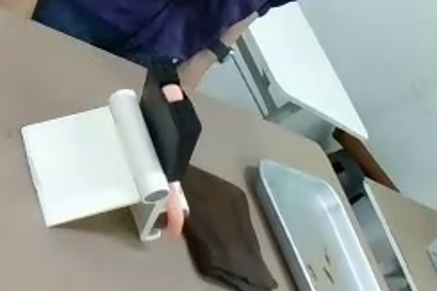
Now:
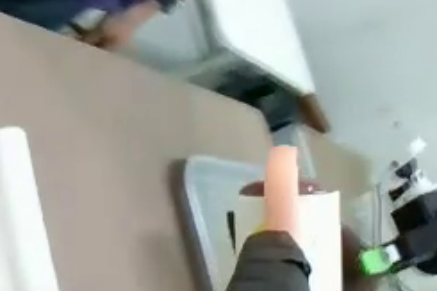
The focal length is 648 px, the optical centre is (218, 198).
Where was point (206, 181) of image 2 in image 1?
[273, 185]
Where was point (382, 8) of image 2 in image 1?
[428, 73]
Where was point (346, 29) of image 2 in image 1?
[399, 99]
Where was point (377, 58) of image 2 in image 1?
[431, 121]
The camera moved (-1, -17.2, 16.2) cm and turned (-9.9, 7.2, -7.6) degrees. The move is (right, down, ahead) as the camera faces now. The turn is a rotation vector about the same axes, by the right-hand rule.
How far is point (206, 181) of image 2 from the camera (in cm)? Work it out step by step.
Same point in image 1: (273, 185)
Lens distortion: small
Corrected for the turn = (273, 185) rotated by (9.9, -7.2, 7.6) degrees = (200, 74)
Parallax in y = 74 - 181 = -107 px
Pixels from centre = 74 - 198 = -124 px
Depth = (focal length * move down - pixels from centre * move ahead) / parallax = (648 * (-17.2) - (-124) * 16.2) / (-107) = (-11145.6 - (-2008.8)) / (-107) = -9136.8 / (-107) = 85.4 cm
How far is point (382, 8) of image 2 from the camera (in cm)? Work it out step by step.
Same point in image 1: (428, 73)
Lens distortion: too large to triangulate
Depth ~ 370.8 cm
